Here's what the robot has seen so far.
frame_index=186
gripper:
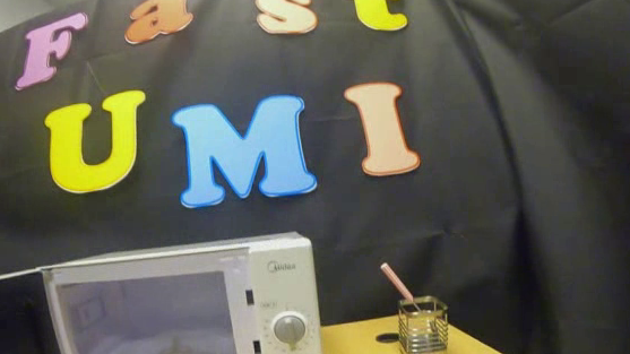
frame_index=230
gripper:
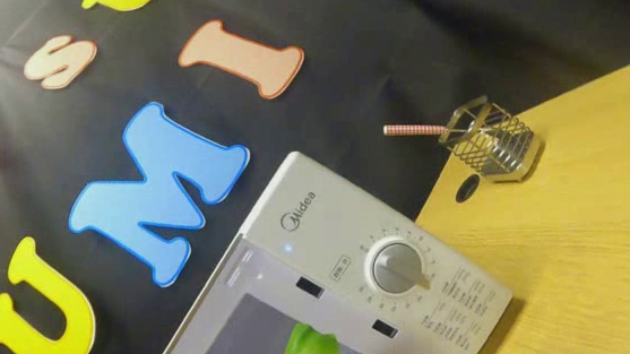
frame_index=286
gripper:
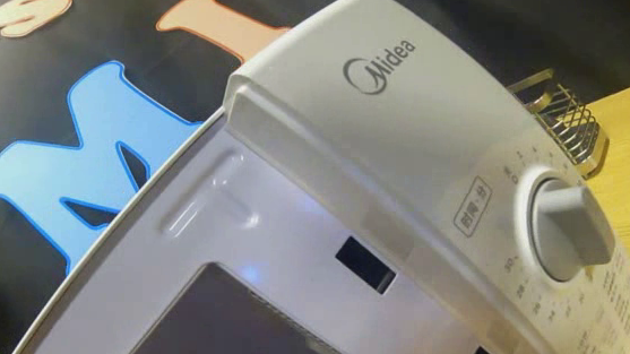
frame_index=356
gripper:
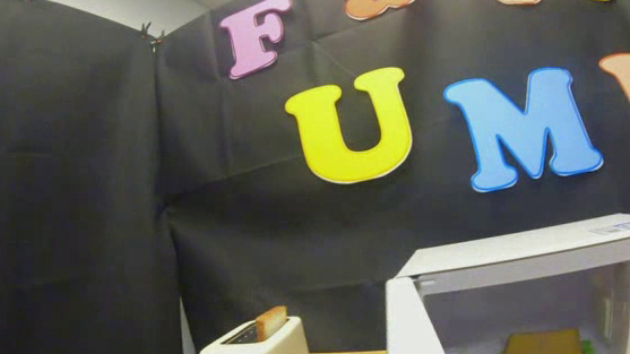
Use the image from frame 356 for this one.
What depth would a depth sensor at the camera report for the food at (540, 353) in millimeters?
363
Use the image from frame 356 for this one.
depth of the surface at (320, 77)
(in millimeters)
965
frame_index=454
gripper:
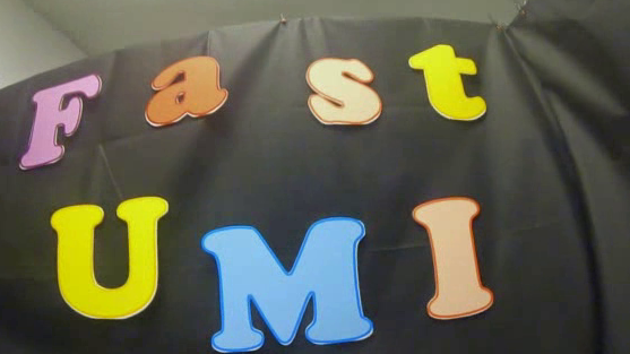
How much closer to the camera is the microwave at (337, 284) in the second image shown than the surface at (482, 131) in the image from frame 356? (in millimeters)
535
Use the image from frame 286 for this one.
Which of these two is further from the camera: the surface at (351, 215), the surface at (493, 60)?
surface at (493, 60)
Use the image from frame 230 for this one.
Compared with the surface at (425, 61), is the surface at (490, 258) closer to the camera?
yes
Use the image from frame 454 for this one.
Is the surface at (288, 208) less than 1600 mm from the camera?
yes
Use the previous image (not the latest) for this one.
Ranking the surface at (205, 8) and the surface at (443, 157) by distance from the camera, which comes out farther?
surface at (205, 8)
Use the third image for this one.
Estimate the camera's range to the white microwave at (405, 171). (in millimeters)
96
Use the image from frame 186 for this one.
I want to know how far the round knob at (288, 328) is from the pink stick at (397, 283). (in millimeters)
250
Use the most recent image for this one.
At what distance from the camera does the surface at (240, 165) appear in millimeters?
798
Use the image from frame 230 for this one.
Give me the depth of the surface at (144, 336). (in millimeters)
624
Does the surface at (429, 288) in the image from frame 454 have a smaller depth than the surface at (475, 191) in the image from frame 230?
no
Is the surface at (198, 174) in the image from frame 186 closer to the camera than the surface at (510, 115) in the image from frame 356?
no
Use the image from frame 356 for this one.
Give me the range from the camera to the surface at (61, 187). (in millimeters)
752
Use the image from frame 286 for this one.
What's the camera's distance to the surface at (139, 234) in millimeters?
94
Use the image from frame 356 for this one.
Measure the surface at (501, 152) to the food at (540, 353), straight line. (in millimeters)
529
